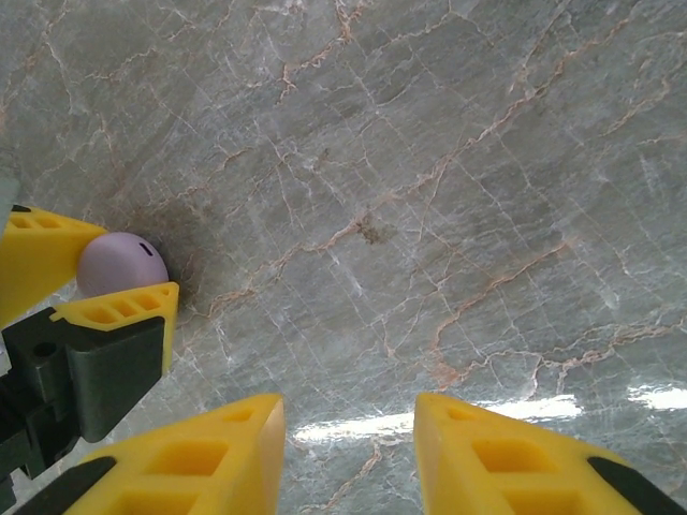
Compute the norm of the vector from point (430,219) to point (327,119). (Unit: mm) Answer: About 58 mm
Is the distance from the camera to point (589,211) smaller than the distance from the camera to point (283,145)? Yes or no? Answer: Yes
please estimate depth for point (430,219)
(Unit: mm) Answer: About 161 mm
Need depth of point (322,374) from the camera. (Unit: mm) Answer: About 188 mm
What's the camera depth reading for point (327,119) in mm? Answer: About 170 mm
Checking: how far is point (397,498) from my camera right now in mm? Answer: About 183 mm
I want to know how far point (397,498) is from point (283,145). (Unit: mm) Answer: About 162 mm
What's the depth to point (370,46) in mm? Answer: About 160 mm
